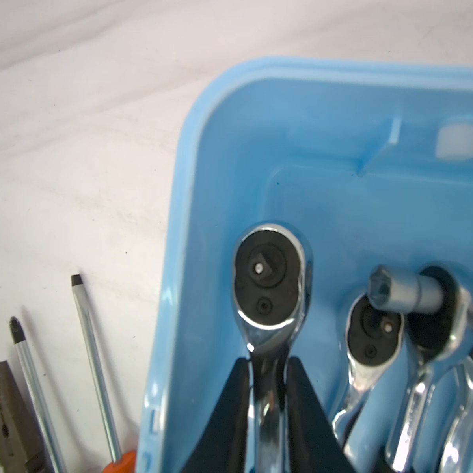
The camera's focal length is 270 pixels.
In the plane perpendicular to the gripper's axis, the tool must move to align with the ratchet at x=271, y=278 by 0.3 centimetres right and 3.8 centimetres up.
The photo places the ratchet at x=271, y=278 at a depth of 7.9 centimetres.
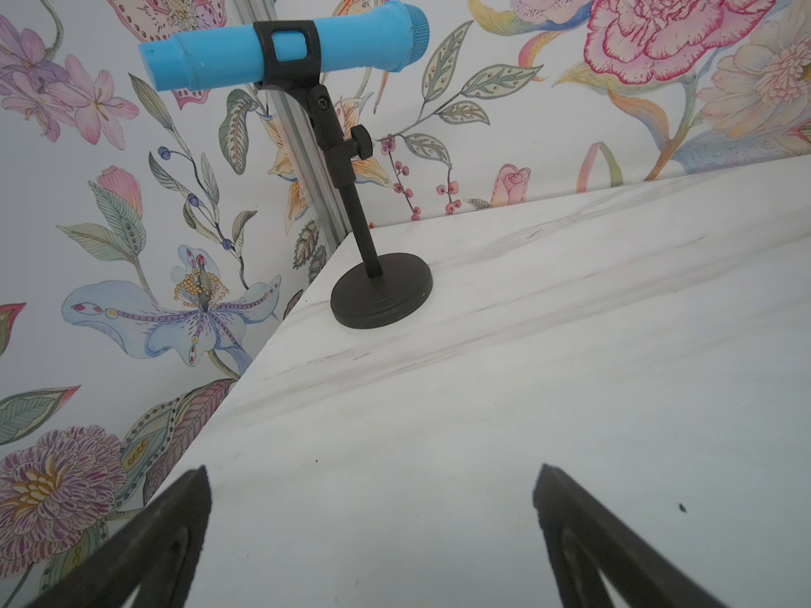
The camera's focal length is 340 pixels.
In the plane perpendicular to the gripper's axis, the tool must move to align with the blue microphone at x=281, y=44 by 6.3 centimetres left and 12.8 centimetres up.
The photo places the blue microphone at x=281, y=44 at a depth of 24.4 centimetres.
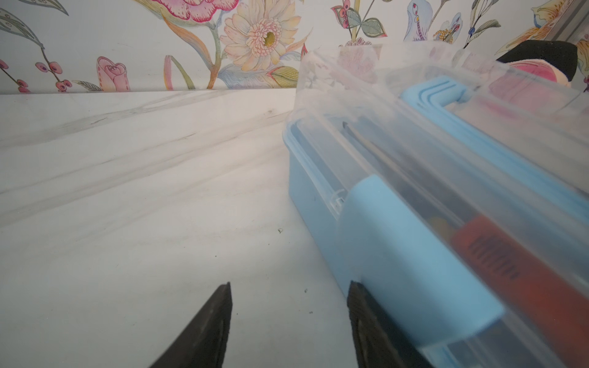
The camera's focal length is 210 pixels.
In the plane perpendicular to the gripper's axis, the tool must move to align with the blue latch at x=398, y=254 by 3.3 centimetres right and 4.0 centimetres up.
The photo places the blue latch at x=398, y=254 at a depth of 6.3 centimetres.
